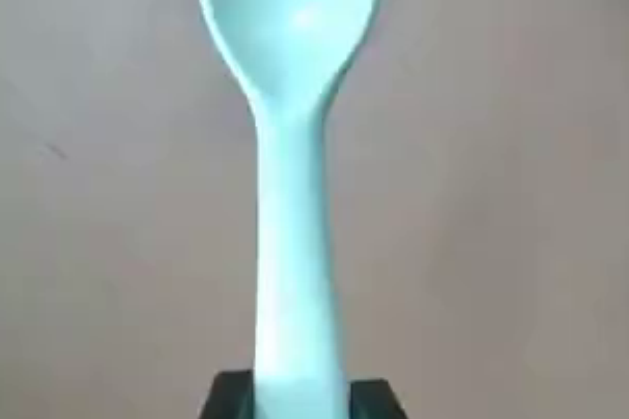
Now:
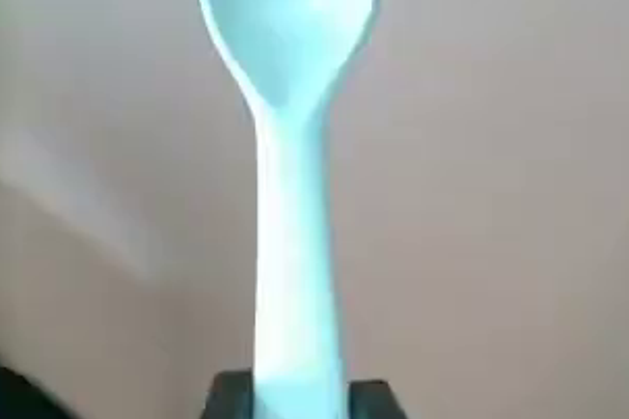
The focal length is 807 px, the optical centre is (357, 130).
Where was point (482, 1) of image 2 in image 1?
[563, 399]
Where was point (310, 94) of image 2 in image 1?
moved
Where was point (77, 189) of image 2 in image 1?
out of view
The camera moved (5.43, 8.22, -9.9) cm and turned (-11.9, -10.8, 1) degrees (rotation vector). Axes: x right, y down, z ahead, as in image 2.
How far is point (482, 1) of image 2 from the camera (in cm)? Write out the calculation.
In image 1: (563, 399)
Lens distortion: small
Corrected for the turn = (563, 399) rotated by (11.9, 10.8, -1) degrees = (725, 229)
Shift in x = 725 − 482 = 243 px
Pixels from centre = 725 − 357 = 368 px
Depth = (focal length × move right − pixels from centre × move ahead) / shift = (807 × 5.43 − 368 × (-9.9)) / 243 = (4382.01 − (-3643.2)) / 243 = 8025.21 / 243 = 33.0 cm
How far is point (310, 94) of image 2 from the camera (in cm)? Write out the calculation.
In image 1: it moved, so can't triangulate
Depth by eye ≈ 16.2 cm
